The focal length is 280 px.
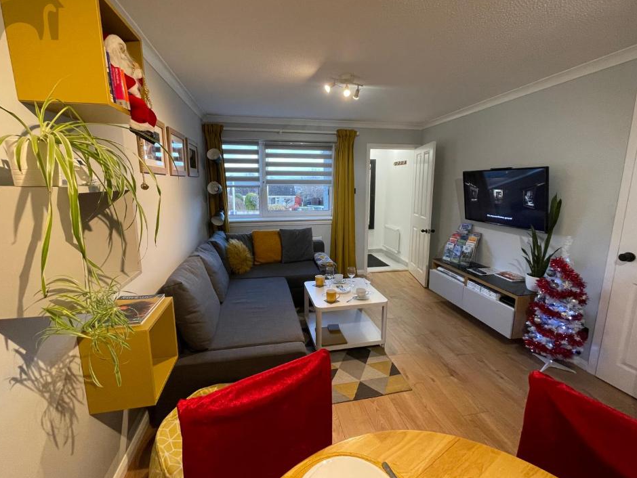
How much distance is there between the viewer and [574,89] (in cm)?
224

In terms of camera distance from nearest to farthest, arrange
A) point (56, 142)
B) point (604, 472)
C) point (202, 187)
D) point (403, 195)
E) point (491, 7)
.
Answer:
point (56, 142) → point (604, 472) → point (491, 7) → point (202, 187) → point (403, 195)

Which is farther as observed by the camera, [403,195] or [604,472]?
[403,195]

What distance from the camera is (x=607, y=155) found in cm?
207

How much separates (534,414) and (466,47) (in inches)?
83.9

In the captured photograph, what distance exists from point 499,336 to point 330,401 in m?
2.46

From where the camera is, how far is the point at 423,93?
2.84m

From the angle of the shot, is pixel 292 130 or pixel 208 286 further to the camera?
pixel 292 130

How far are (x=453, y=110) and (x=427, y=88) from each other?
1098 millimetres

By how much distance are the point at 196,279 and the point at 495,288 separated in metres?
2.66

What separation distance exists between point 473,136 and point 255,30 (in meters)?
2.82

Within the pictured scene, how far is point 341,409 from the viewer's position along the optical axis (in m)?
1.89

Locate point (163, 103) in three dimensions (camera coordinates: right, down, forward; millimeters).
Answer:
(-1269, -1108, 2230)

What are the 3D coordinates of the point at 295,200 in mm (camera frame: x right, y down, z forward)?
(-372, -626, 4474)

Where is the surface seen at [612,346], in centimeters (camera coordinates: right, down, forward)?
(219, 80, 209)

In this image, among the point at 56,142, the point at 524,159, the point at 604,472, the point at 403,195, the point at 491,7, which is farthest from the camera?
the point at 403,195

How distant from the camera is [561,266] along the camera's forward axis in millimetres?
2131

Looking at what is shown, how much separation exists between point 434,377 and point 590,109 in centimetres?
242

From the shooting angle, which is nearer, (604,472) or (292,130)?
(604,472)

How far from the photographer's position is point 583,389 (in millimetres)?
2068

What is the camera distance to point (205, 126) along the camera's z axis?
12.2ft

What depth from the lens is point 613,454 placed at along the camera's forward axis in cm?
79

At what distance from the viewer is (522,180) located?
8.56 feet
